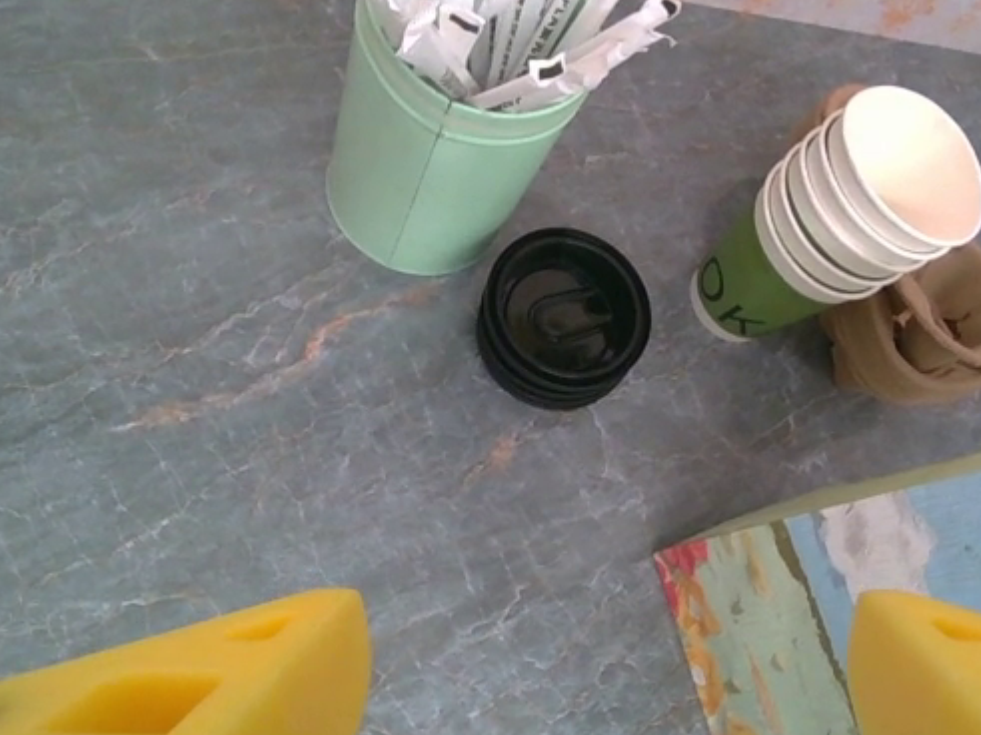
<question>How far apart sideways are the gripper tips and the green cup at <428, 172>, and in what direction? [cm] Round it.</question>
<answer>left by 8 centimetres</answer>
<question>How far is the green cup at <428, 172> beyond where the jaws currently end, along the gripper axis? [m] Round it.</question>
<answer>0.28 metres</answer>
